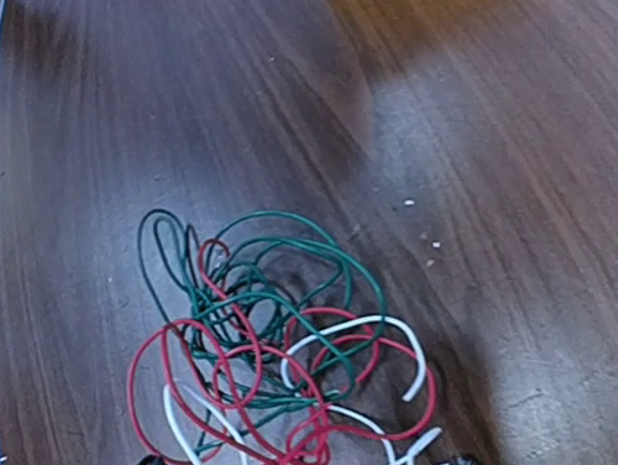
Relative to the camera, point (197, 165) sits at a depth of 25.2 cm.
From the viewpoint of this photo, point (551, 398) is 16.1 cm away.
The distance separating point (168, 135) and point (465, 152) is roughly 16.0 cm.
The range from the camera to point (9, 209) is 30.3 cm.
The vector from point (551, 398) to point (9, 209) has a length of 33.9 cm.
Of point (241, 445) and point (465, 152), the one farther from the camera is point (465, 152).
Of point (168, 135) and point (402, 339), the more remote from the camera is point (168, 135).
